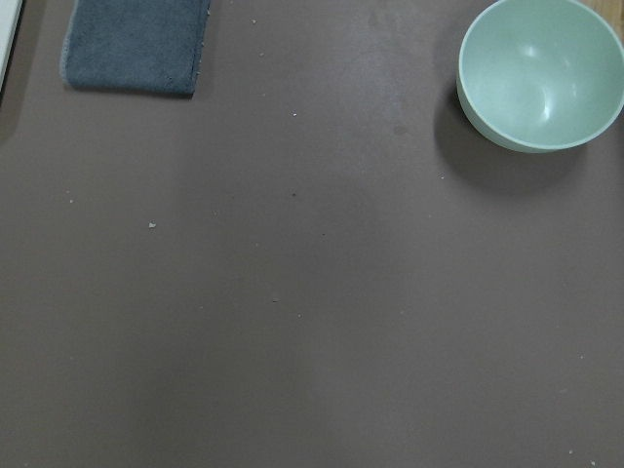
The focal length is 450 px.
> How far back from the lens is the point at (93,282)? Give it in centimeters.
About 39.1 cm.
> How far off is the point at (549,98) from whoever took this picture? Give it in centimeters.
It's roughly 39.6 cm from the lens.
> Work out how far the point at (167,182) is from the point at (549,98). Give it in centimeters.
approx 34.7 cm
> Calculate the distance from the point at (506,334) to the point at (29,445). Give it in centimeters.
They're about 40.6 cm apart.
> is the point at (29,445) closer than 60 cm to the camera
Yes.
